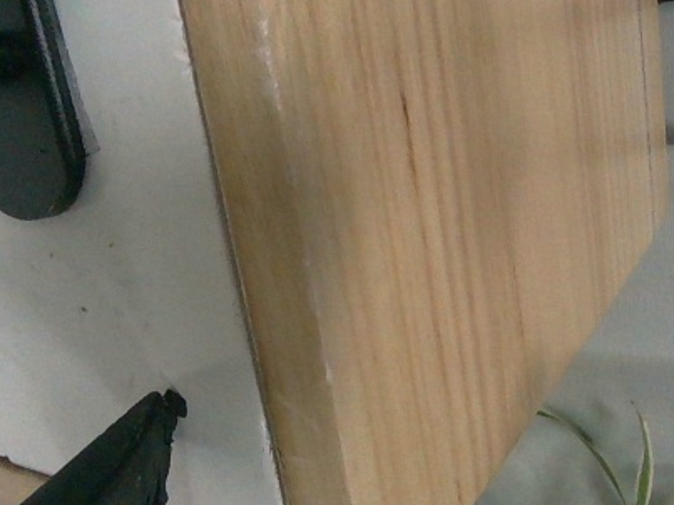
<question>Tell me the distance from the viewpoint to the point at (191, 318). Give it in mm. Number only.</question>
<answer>91</answer>
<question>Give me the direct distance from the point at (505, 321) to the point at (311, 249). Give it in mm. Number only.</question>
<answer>61</answer>
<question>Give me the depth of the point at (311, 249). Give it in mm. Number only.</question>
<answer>78</answer>
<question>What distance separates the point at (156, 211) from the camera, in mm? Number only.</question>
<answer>89</answer>
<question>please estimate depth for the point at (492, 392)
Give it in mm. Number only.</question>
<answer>121</answer>
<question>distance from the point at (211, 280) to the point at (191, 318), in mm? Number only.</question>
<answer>8</answer>
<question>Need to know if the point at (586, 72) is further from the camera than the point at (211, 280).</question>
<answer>Yes</answer>
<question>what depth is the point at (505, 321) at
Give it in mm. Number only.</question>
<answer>126</answer>
